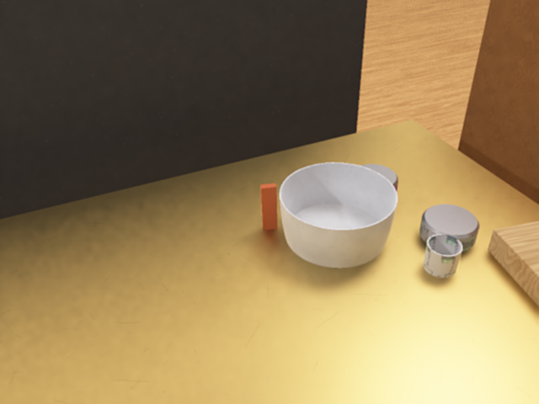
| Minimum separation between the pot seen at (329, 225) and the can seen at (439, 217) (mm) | 46 millimeters |
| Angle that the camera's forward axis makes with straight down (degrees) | 54° |
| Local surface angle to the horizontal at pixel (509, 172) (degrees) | 90° |
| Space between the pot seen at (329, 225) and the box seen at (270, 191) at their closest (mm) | 5 millimeters |
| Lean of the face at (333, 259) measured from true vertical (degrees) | 9° |
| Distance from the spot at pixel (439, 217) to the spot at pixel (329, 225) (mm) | 170 millimeters |
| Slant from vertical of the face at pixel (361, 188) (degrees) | 6° |
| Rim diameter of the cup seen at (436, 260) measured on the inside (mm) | 45 millimeters |
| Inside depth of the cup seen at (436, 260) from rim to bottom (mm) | 36 millimeters |
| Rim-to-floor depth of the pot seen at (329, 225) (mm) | 76 millimeters |
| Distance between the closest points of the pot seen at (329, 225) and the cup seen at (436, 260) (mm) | 55 millimeters |
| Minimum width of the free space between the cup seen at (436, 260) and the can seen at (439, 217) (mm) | 7 millimeters |
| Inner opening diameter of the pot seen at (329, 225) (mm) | 173 millimeters |
